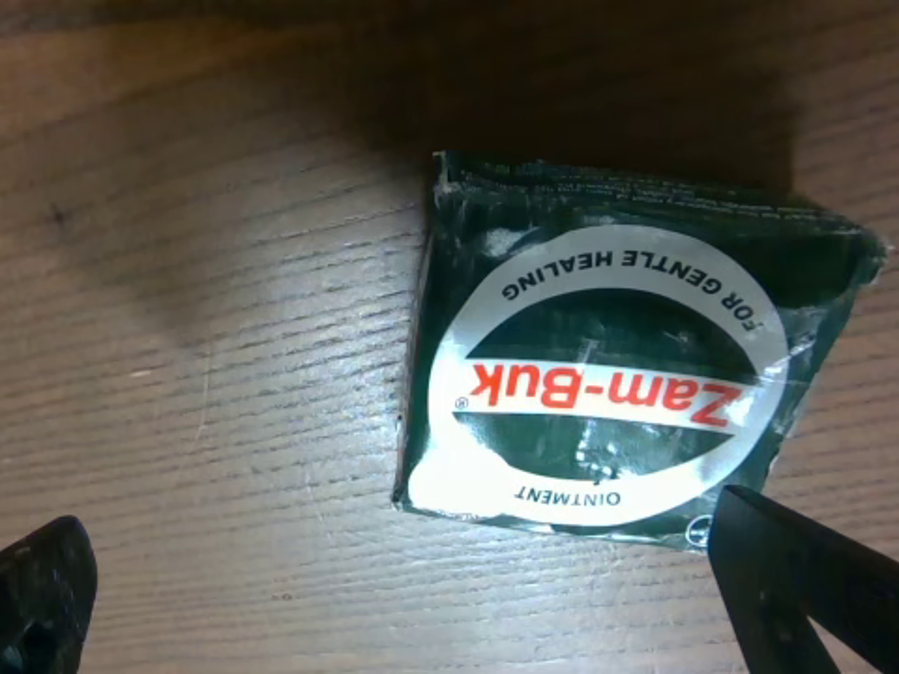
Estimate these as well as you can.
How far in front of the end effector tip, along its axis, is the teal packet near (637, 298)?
13 mm
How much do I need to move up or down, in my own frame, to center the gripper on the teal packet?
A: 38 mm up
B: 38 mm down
A
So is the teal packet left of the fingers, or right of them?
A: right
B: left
A
